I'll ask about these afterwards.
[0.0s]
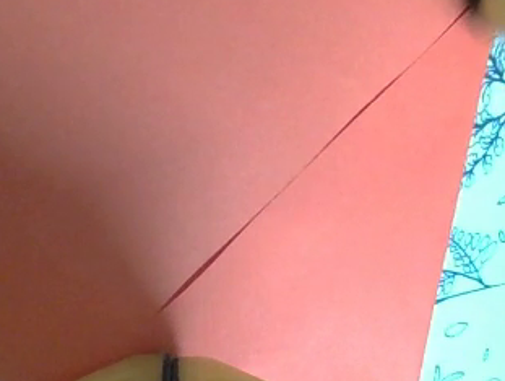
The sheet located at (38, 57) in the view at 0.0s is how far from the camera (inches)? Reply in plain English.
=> The range from the camera to the sheet located at (38, 57) in the view at 0.0s is 2.7 inches.
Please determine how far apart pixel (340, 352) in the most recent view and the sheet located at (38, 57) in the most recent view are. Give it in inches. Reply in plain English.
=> distance from pixel (340, 352) in the most recent view to the sheet located at (38, 57) in the most recent view is roughly 2.9 inches
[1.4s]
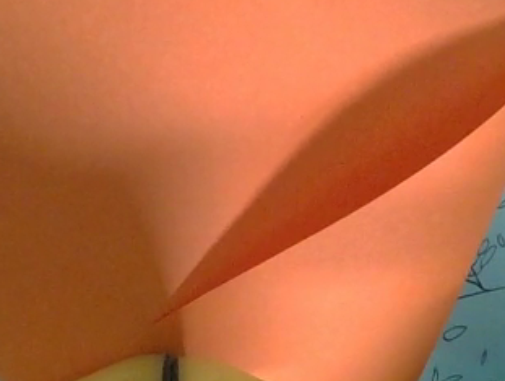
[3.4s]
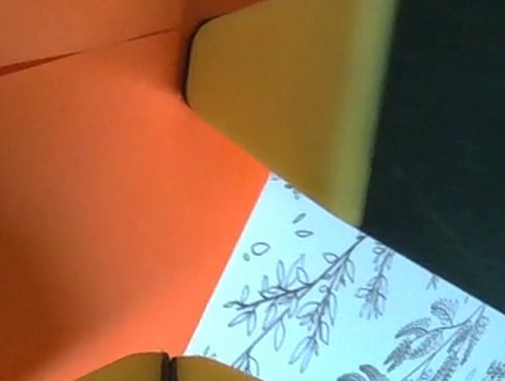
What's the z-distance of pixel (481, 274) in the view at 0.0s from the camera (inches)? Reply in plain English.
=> Pixel (481, 274) in the view at 0.0s has a depth from the camera of 5.2 inches.
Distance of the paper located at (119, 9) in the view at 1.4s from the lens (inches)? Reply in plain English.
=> From the lens, the paper located at (119, 9) in the view at 1.4s is about 2.8 inches away.
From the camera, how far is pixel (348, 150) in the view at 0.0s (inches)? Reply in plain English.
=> Along the camera's viewing axis, pixel (348, 150) in the view at 0.0s is 4.0 inches out.
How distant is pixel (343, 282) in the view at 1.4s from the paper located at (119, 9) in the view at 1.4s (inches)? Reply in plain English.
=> From the paper located at (119, 9) in the view at 1.4s to pixel (343, 282) in the view at 1.4s it is 2.3 inches.
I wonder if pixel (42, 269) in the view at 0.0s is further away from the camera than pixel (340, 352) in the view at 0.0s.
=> no
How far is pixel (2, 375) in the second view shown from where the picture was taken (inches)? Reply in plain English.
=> The estimated depth of pixel (2, 375) in the second view shown from the camera is 3.1 inches.
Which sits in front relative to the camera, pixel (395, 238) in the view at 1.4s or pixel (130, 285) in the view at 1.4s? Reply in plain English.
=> Between pixel (395, 238) in the view at 1.4s and pixel (130, 285) in the view at 1.4s, the lens is nearest to pixel (130, 285) in the view at 1.4s.
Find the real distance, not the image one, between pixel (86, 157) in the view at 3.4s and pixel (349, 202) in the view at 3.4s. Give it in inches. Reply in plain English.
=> The distance of pixel (86, 157) in the view at 3.4s from pixel (349, 202) in the view at 3.4s is about 1.7 inches.
